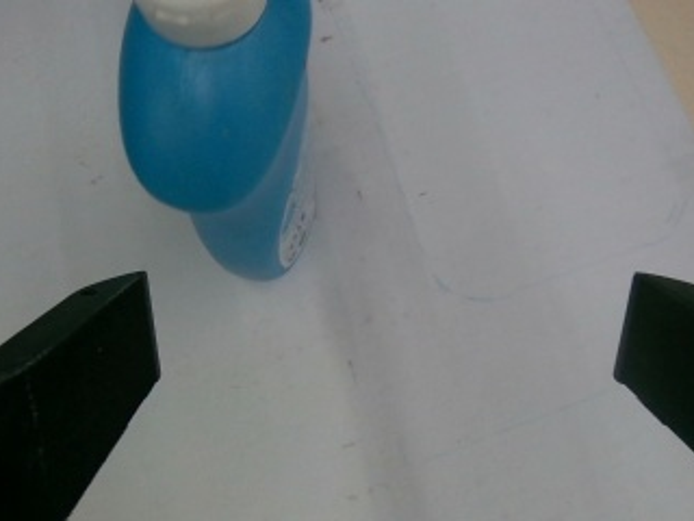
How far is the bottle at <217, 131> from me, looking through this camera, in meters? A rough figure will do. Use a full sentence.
The bottle at <217, 131> lies at roughly 0.13 meters from the camera.
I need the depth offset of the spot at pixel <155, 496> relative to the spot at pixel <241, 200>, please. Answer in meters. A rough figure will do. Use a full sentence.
With the spot at pixel <241, 200> set to zero depth, the spot at pixel <155, 496> sits at 0.11 meters.
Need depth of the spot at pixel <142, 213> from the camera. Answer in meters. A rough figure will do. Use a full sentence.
The image puts the spot at pixel <142, 213> at a depth of 0.29 meters.
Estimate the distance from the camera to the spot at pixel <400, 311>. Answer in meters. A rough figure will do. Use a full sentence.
The image puts the spot at pixel <400, 311> at a depth of 0.28 meters.
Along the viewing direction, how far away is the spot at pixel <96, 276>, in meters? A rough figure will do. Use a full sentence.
Measured from the camera, the spot at pixel <96, 276> is 0.28 meters away.
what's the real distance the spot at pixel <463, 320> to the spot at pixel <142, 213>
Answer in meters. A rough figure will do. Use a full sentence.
As the crow flies, the spot at pixel <463, 320> to the spot at pixel <142, 213> is 0.20 meters.
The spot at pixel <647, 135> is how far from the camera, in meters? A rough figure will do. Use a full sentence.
The spot at pixel <647, 135> has a depth from the camera of 0.31 meters.
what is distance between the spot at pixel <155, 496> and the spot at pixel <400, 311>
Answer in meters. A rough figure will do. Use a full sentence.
The direct distance between the spot at pixel <155, 496> and the spot at pixel <400, 311> works out to 0.17 meters.
